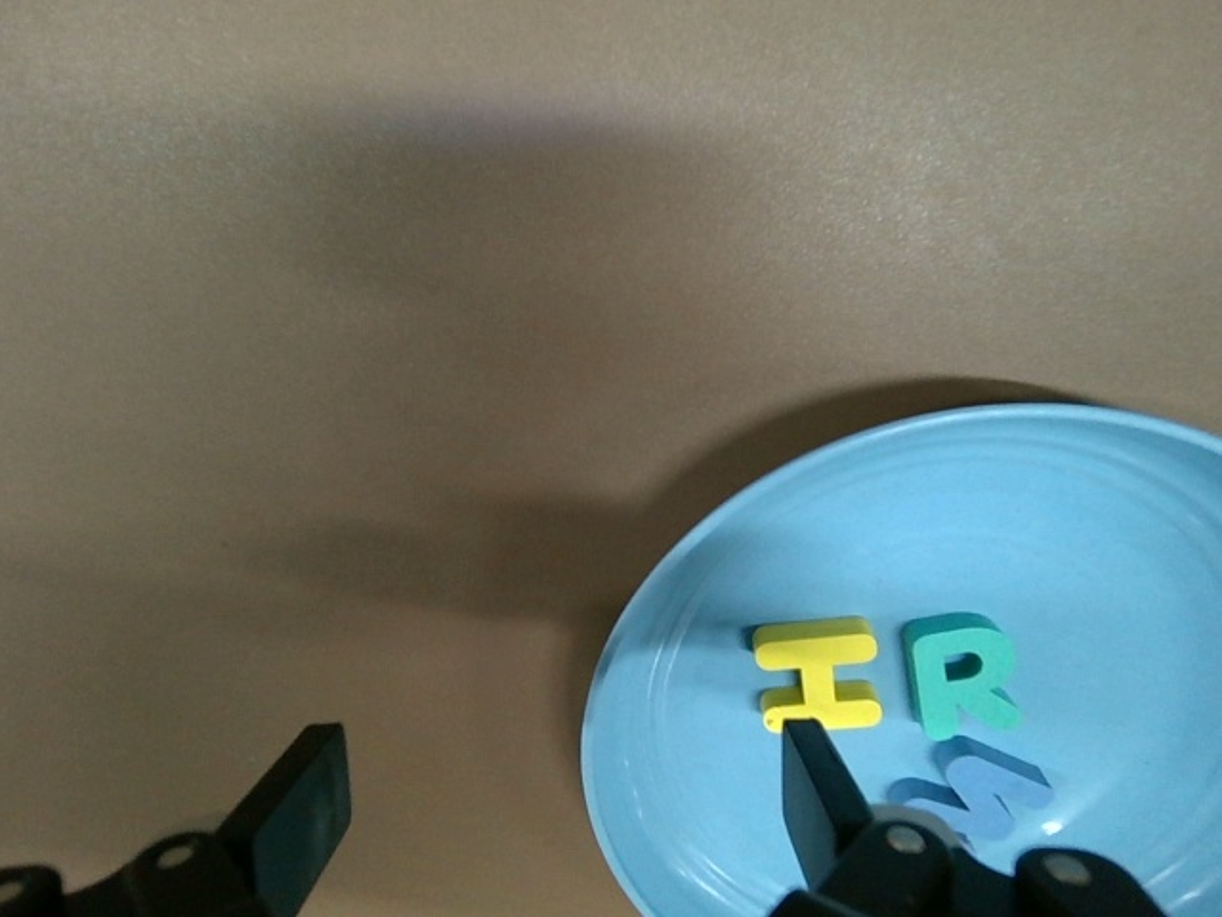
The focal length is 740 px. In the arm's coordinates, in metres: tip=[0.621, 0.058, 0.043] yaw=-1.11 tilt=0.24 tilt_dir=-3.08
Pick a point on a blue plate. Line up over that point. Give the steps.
Blue plate: pixel (1062, 524)
Spot straight below the gripper: (590, 621)
Offset right in the picture ≈ 0.119 m
Offset up in the picture ≈ 0.036 m
Picture right, in the arm's axes = (cos(yaw), sin(yaw)) = (cos(-1.11), sin(-1.11)) = (0.445, -0.896)
Picture up, in the arm's axes = (-sin(yaw), cos(yaw)) = (0.896, 0.445)
Move = offset right × picture right + offset up × picture up = 0.119 × (0.445, -0.896) + 0.036 × (0.896, 0.445) = (0.085, -0.091) m
Goal = tip + move = (0.621, 0.058) + (0.085, -0.091) = (0.706, -0.033) m
Distance to move = √(0.085² + (-0.091)²) = 0.125 m
Lined up before the move (within 0.02 m)? 0.125 ≥ 0.02, so no
